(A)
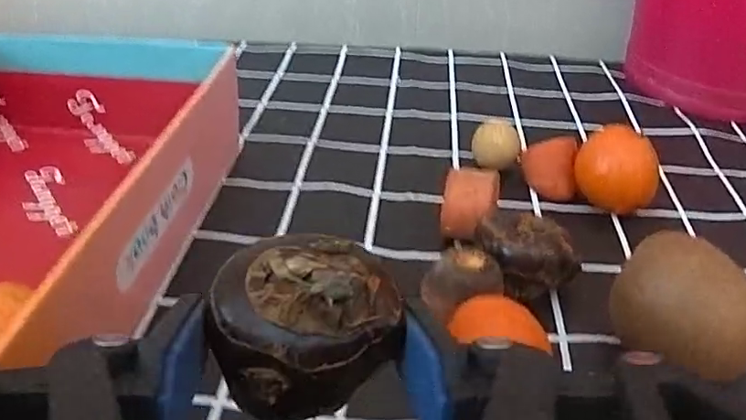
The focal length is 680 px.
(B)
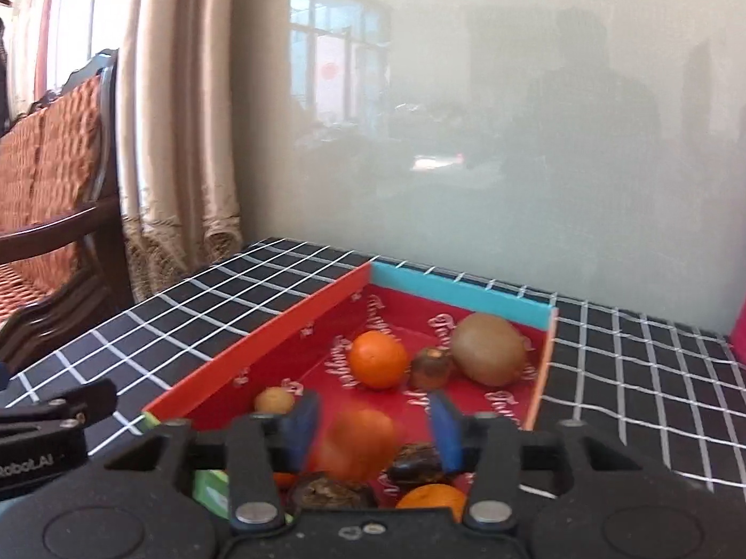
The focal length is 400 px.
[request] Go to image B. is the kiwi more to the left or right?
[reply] Right.
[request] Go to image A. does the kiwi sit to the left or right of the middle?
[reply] Right.
